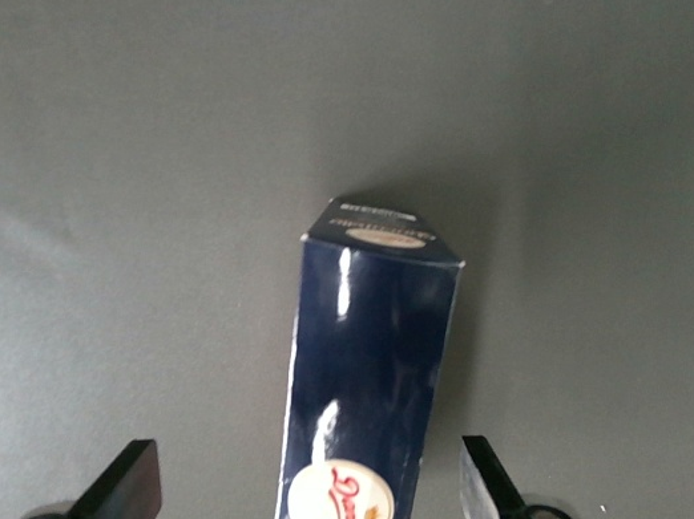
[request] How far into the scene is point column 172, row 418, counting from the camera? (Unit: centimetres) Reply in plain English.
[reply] Point column 172, row 418 appears at a camera distance of 27.9 centimetres.
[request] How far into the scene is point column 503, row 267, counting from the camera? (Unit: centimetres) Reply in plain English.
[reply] Point column 503, row 267 appears at a camera distance of 25.3 centimetres.
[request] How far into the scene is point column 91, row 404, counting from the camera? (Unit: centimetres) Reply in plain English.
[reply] Point column 91, row 404 appears at a camera distance of 28.0 centimetres.
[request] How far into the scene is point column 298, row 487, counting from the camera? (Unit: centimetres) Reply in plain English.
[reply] Point column 298, row 487 appears at a camera distance of 14.4 centimetres.
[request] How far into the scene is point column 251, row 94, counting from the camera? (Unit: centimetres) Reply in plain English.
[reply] Point column 251, row 94 appears at a camera distance of 24.4 centimetres.
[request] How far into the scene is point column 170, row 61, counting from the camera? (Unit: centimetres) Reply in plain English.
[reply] Point column 170, row 61 appears at a camera distance of 24.4 centimetres.
